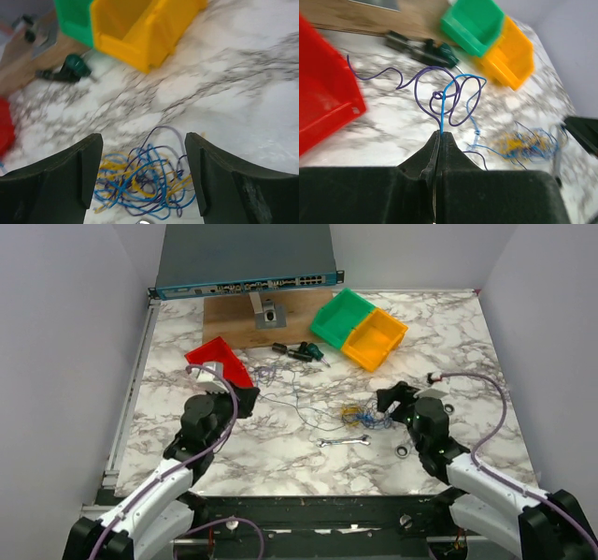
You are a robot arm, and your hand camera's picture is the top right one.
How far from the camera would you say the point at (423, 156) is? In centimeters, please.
~9.2 centimeters

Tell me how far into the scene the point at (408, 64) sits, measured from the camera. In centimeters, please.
~35.8 centimeters

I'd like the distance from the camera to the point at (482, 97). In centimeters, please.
~43.6 centimeters

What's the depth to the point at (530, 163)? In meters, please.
~0.430 meters

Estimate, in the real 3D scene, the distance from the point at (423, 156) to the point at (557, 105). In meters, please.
~0.669 meters

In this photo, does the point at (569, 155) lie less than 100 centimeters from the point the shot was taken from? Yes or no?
yes

